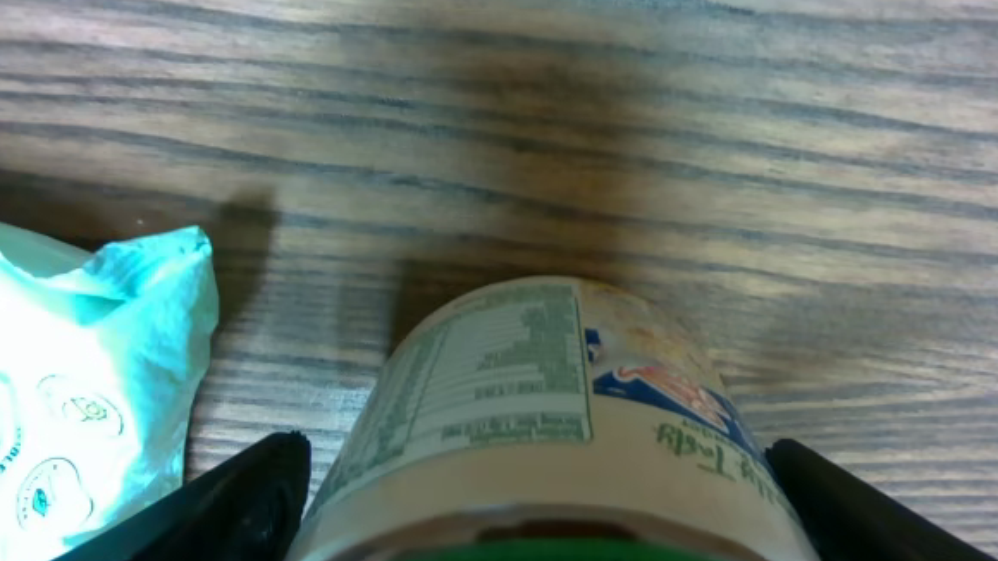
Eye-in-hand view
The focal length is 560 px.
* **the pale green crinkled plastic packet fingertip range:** 0.07 m
